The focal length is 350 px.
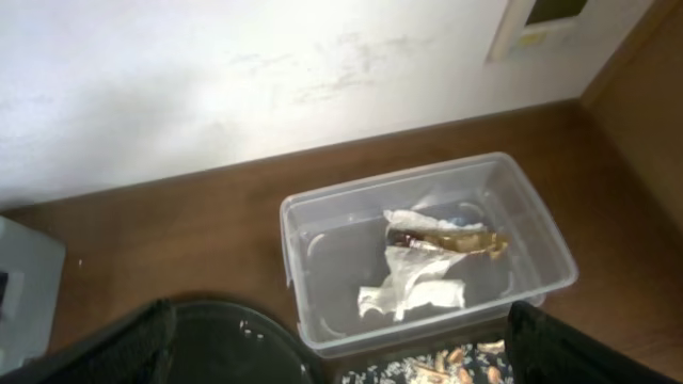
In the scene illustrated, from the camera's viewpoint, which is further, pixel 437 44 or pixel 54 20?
pixel 437 44

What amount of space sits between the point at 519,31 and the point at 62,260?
0.744 m

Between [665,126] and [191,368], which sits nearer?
[191,368]

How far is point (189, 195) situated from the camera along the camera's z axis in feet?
1.873

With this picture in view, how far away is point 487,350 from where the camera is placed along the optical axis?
17.01 inches

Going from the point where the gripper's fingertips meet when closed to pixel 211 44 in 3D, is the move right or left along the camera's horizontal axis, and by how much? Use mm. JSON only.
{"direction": "left", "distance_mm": 148}

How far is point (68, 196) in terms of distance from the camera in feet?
1.884

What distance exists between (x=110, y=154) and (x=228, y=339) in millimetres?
324

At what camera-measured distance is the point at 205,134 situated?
0.524 metres

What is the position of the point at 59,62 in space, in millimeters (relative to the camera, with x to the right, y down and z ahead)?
(-309, -143, 380)

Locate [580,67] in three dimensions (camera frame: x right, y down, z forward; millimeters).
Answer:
(410, -209, 582)

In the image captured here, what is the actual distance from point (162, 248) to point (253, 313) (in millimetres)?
183

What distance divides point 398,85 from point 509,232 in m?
0.274

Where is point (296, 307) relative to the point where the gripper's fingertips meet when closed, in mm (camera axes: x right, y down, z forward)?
(-58, 125, 378)

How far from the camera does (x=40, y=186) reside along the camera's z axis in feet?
1.758

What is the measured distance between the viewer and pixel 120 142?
0.498 meters

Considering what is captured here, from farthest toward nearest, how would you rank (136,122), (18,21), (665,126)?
(665,126), (136,122), (18,21)

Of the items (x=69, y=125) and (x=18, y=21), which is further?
(x=69, y=125)

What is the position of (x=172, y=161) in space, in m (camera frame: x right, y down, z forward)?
(-0.269, -0.048, 0.559)

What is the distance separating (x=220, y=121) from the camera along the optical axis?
0.507 m

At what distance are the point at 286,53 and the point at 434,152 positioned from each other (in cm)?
30.1

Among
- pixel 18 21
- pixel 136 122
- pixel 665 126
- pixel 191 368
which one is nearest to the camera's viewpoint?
pixel 18 21

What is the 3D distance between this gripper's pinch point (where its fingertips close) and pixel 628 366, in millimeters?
62

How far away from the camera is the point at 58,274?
0.503m

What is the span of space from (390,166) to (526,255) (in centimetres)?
24.3

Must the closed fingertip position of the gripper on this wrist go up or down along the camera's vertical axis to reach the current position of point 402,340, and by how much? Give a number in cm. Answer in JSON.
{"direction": "down", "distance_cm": 15.8}

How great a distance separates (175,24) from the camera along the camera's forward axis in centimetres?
37.3
